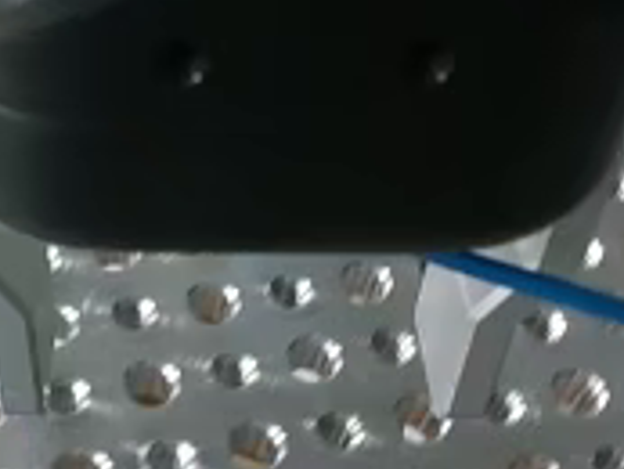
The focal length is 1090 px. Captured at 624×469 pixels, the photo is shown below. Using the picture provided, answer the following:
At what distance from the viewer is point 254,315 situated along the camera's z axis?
0.189 m

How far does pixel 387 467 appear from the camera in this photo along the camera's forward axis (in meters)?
0.175

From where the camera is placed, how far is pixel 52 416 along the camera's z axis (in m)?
0.168

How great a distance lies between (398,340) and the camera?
191 mm

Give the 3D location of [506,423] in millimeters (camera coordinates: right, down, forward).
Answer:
(32, 31, 185)

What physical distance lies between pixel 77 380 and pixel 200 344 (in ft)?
0.072

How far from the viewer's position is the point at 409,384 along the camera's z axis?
7.32 inches

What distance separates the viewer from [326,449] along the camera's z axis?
175 millimetres

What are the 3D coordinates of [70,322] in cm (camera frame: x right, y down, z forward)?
(-4.0, 1.5, 18.0)

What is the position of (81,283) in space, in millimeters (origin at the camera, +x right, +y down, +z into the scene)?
(-40, 8, 186)

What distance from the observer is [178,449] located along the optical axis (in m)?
0.169

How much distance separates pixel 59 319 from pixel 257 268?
3.7cm

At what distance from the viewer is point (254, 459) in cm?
17.1

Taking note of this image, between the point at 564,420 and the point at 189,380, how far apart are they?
0.063 meters

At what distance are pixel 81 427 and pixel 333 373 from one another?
0.143 feet

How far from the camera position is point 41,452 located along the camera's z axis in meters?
0.164
